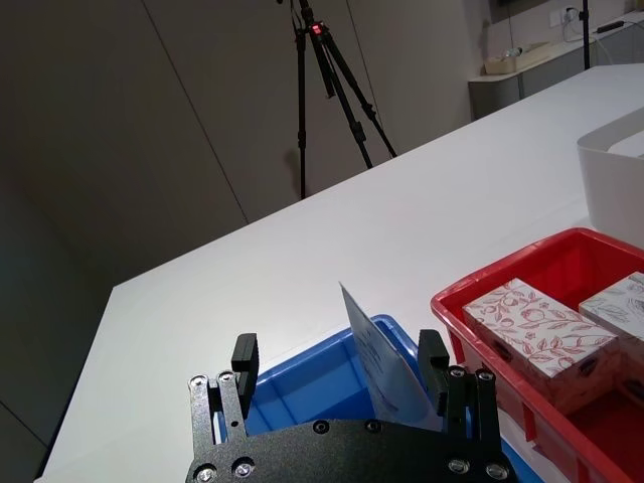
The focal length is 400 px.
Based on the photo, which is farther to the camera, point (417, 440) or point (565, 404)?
point (565, 404)

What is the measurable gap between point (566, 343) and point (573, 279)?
0.155 m

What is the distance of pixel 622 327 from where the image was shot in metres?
0.291

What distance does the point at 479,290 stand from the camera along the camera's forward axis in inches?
15.49

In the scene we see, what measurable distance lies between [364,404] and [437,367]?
0.852 feet

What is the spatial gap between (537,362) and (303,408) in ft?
0.718

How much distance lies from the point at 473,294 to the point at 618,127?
0.973 ft

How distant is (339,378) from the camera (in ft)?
1.294

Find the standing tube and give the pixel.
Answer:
[377,358]

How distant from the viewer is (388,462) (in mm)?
116

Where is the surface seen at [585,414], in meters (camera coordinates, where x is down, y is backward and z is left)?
(0.139, -0.322, -0.217)

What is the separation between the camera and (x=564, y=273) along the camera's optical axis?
41.9 cm

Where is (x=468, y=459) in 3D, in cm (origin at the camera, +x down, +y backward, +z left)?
(6.4, -11.7, -4.4)

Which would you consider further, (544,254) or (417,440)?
(544,254)

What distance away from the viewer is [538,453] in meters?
0.317

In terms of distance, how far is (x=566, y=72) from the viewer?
2.399 m

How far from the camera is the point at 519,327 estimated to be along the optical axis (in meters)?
0.326
